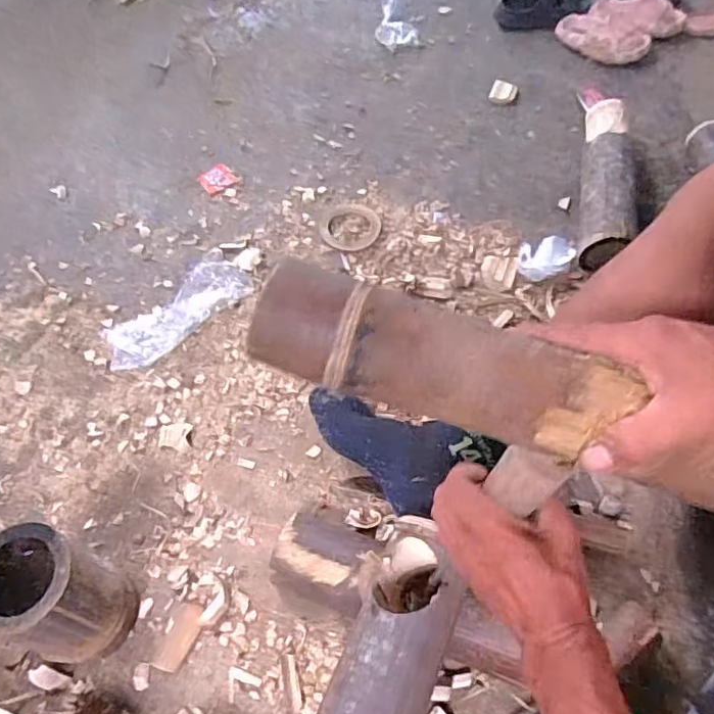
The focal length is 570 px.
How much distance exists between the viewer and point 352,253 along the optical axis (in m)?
0.869

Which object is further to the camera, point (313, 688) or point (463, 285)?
point (463, 285)

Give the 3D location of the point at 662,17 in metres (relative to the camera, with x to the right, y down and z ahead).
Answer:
(0.570, -0.633, 1.085)

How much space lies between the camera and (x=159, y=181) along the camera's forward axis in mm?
987

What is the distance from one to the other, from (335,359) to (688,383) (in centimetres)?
19.3

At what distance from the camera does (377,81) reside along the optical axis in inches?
44.27

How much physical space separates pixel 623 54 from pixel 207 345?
93.1 centimetres

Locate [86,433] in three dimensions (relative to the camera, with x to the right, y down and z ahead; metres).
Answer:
(-0.346, 0.098, 0.729)

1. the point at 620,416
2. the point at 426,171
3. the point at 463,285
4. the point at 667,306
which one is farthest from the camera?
the point at 426,171

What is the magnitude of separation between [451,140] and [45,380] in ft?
2.478

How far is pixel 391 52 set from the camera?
3.829ft

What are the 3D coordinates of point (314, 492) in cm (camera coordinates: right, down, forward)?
(-5.1, 16.1, 67.3)

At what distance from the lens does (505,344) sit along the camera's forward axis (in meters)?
0.330

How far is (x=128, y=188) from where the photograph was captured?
0.993 meters

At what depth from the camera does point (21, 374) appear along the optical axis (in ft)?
2.568

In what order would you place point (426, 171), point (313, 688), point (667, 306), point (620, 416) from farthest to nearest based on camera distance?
1. point (426, 171)
2. point (313, 688)
3. point (667, 306)
4. point (620, 416)

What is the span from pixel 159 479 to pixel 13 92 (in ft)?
3.471

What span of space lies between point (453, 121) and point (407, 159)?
139 mm

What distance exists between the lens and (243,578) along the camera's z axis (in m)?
0.615

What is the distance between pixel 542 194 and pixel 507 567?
2.278 ft

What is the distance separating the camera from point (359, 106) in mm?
1060

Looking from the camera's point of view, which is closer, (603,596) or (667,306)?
(667,306)

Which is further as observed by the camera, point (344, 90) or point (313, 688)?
point (344, 90)
